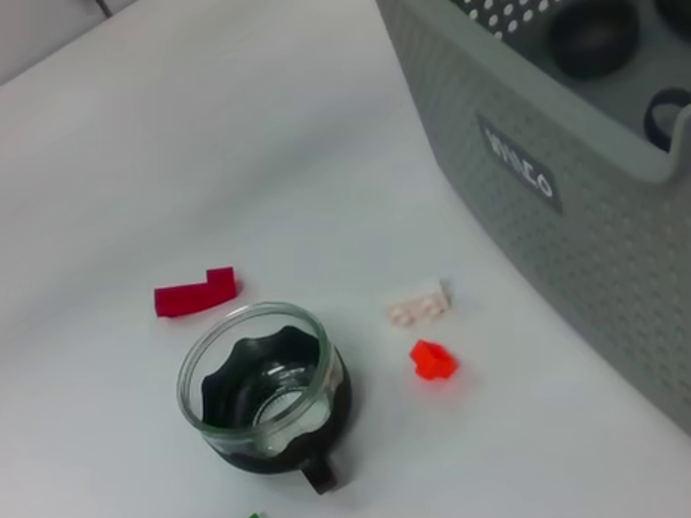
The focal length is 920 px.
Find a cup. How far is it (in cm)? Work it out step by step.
Position in the image: (265, 384)
Edge pixels: (184, 362), (349, 412)
Apparent span = sqrt((349 - 184)**2 + (412 - 362)**2) = 172 px
Actual span ~ 8.4 cm
Depth = focal length * actual span / apparent span = 920 * 8.4 / 172 = 44.9 cm
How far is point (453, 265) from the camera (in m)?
0.477
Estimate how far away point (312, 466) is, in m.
0.414
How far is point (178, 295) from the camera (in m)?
0.528
